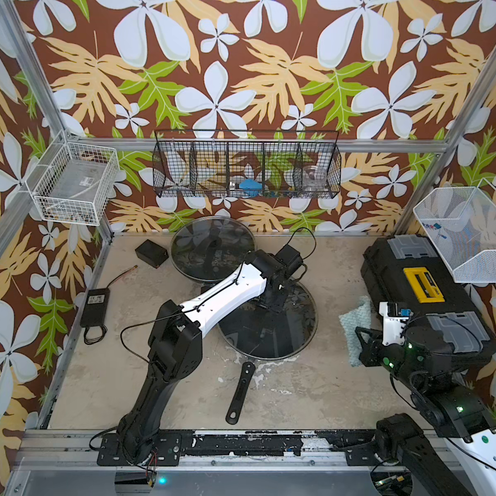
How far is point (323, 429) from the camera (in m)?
0.789
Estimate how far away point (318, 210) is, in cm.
119.3
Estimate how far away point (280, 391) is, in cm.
84.8
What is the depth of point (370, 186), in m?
1.097
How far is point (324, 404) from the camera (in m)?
0.829
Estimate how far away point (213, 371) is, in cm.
88.3
